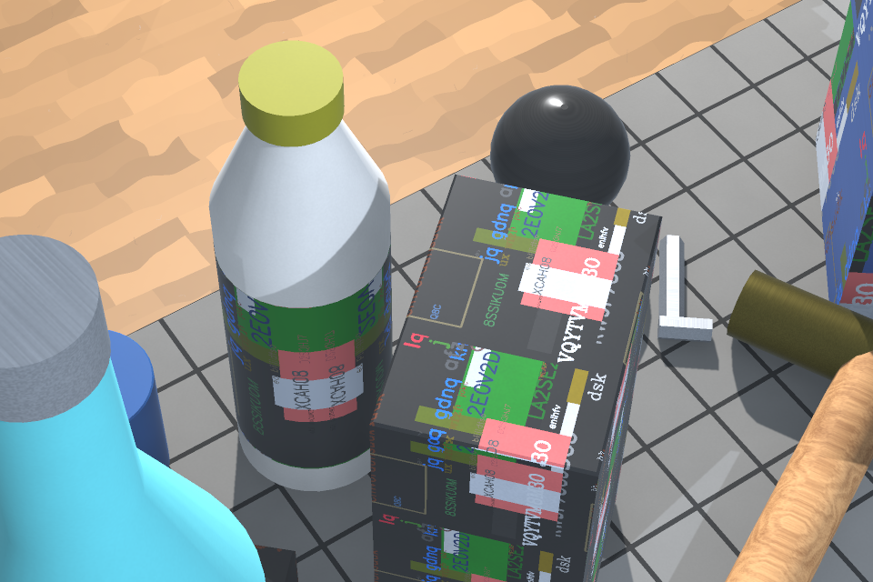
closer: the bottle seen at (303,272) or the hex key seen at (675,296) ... the bottle
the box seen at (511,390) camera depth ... 499 millimetres
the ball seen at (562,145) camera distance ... 697 millimetres
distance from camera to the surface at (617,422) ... 527 millimetres
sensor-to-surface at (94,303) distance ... 334 millimetres
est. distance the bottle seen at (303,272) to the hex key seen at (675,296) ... 193 millimetres
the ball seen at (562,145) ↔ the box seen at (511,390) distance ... 216 millimetres
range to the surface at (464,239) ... 530 millimetres
